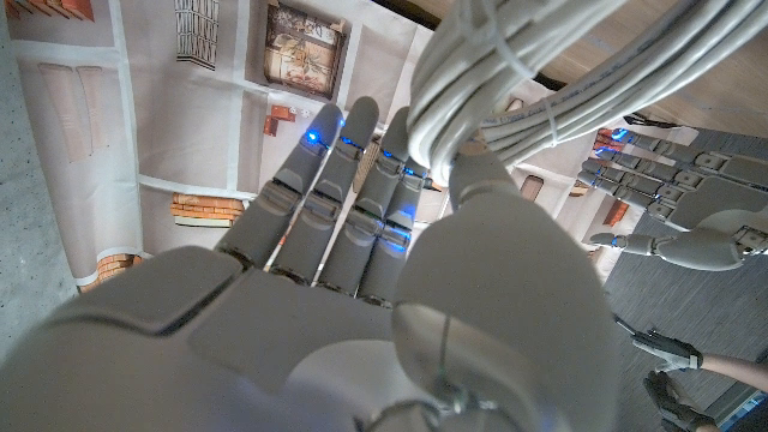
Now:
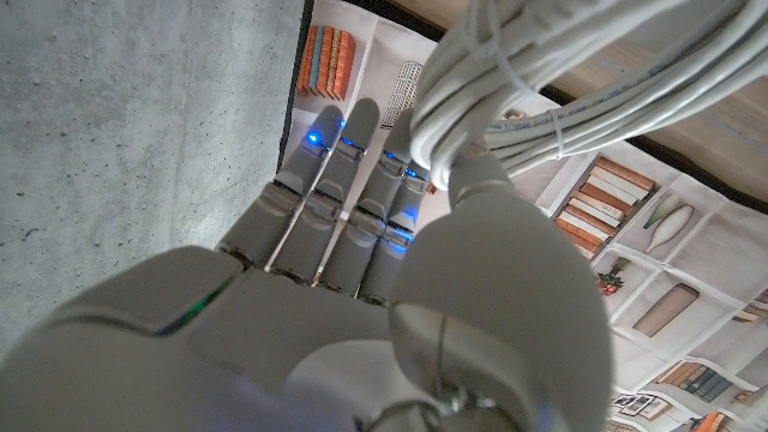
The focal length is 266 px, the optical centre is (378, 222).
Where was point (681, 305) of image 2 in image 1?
[533, 194]
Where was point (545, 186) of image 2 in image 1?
[391, 103]
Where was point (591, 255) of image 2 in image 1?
hidden
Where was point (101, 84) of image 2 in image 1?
out of view
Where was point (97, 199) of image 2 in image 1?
out of view
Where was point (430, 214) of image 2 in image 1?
[280, 161]
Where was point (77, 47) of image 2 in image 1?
out of view
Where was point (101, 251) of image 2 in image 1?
out of view
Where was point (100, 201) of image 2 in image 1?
out of view
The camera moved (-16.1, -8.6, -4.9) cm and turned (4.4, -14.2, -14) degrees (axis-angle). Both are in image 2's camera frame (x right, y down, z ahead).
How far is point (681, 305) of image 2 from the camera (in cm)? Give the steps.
In image 1: (533, 194)
Lens distortion: small
Without the rotation = (533, 194) rotated by (-4.4, 14.2, 14) degrees = (638, 266)
Shift in x = 638 - 681 = -43 px
Pixels from centre = 638 - 378 = 260 px
Depth = (focal length × move right - pixels from centre × move ahead) / shift = (266 × (-16.1) - 260 × (-4.9)) / (-43) = (-4282.6 - (-1274)) / (-43) = -3008.6 / (-43) = 70.0 cm
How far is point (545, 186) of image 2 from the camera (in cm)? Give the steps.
In image 1: (391, 103)
Lens distortion: small, but non-square pixels can throw off triangulation
Depth by eye ≈ 59.8 cm
